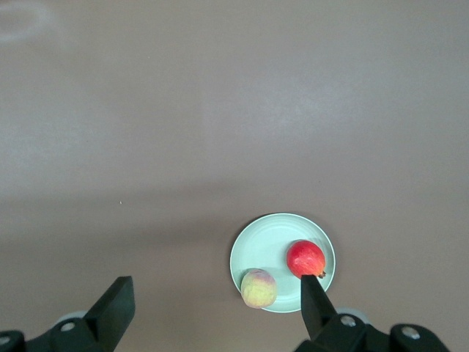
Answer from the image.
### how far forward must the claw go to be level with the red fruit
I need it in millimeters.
About 381mm along the axis.

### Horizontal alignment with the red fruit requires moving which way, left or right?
Right for the red fruit.

